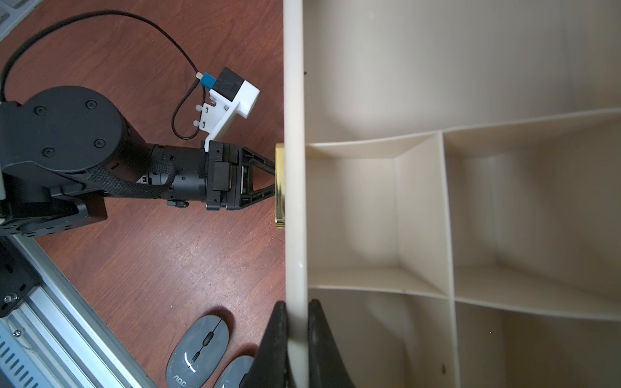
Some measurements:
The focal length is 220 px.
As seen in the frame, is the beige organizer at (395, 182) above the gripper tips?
yes

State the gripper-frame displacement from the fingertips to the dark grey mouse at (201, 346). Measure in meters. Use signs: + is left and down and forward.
+0.144, +0.231, +0.120

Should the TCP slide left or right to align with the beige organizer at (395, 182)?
right

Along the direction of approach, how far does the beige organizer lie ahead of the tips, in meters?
0.059

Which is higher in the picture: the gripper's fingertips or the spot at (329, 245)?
the spot at (329, 245)

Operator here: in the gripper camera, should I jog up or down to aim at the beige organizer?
up

